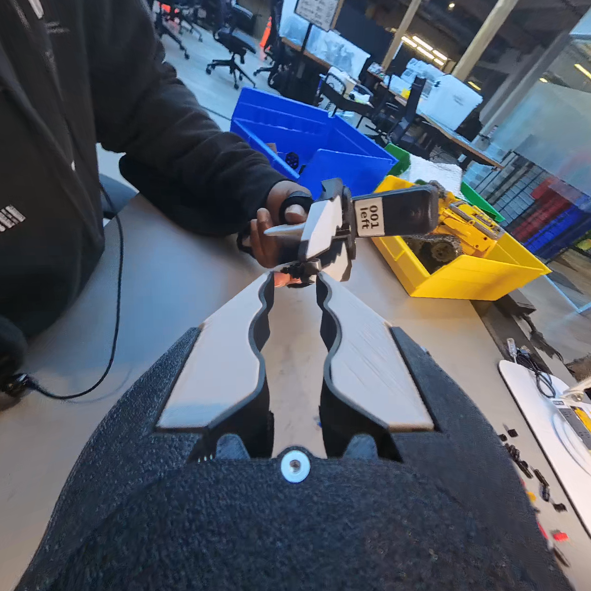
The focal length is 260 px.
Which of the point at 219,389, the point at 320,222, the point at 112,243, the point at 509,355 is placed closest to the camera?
the point at 219,389

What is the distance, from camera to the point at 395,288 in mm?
420

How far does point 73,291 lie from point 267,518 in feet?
0.766

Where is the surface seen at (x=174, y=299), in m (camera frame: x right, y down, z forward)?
(-0.116, 0.004, 0.247)

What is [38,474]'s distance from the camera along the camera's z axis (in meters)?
0.142

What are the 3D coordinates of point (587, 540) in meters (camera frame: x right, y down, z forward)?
(0.291, 0.244, 0.249)

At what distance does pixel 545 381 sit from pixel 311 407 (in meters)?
0.405

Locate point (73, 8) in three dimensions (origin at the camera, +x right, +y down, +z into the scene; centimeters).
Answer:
(-16.9, -21.9, 20.2)

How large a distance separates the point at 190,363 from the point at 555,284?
4.883 metres

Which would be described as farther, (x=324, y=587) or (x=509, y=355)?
(x=509, y=355)

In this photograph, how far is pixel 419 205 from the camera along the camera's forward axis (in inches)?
9.67

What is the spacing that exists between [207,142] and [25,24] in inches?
6.19

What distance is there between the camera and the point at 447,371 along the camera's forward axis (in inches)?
13.13

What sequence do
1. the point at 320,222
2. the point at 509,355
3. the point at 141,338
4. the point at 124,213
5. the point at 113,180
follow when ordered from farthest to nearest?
1. the point at 509,355
2. the point at 113,180
3. the point at 124,213
4. the point at 141,338
5. the point at 320,222

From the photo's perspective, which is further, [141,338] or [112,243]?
[112,243]

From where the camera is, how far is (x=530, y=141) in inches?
169.36

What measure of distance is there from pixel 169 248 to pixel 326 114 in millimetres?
545

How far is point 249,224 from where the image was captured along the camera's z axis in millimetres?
278

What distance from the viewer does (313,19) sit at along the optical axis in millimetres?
1658

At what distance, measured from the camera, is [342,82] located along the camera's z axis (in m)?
1.795

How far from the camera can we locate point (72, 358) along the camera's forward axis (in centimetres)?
18.4

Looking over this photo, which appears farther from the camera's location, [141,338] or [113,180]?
[113,180]

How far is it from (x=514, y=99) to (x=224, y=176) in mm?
6791
